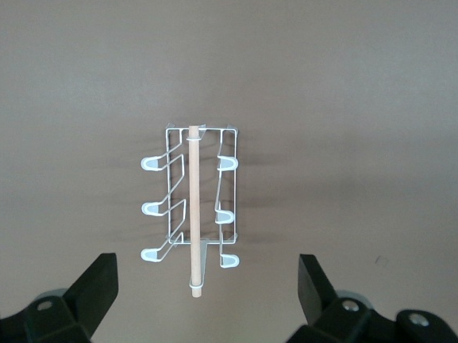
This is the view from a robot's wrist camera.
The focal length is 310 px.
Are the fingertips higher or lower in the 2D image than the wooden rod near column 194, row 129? In the 2D image, the fingertips appear lower than the wooden rod near column 194, row 129.
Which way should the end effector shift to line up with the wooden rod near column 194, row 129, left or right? Left, that's it.
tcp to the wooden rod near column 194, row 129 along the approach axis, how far 10.2 in ahead.
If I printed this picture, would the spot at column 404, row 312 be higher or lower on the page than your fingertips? The spot at column 404, row 312 is lower in the picture.
